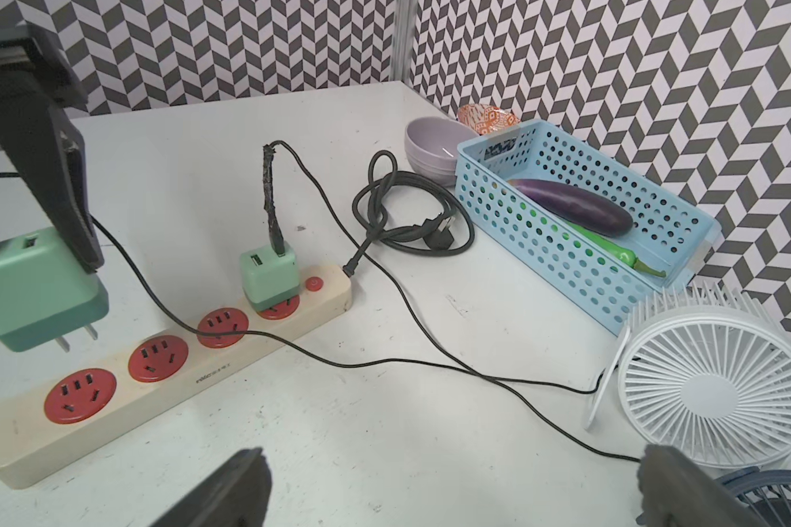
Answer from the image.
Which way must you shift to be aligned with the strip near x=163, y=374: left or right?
left
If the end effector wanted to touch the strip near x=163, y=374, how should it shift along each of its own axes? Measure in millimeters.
199 millimeters left / 120 millimeters down / 145 millimeters forward
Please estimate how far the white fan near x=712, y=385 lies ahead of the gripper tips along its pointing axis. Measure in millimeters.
154 millimeters
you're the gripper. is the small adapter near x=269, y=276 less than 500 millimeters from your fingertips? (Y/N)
Y
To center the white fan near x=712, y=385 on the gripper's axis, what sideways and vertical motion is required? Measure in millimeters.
208 millimeters right / 135 millimeters down
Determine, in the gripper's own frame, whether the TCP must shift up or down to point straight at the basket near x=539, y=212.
down
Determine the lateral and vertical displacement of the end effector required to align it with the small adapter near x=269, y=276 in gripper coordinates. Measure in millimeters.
139 millimeters left / 84 millimeters down
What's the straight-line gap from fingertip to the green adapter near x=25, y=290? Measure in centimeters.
22.5 centimeters
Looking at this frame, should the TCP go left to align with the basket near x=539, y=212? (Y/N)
N
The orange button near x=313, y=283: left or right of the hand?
left
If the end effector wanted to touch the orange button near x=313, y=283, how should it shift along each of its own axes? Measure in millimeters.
116 millimeters left / 114 millimeters down / 249 millimeters forward
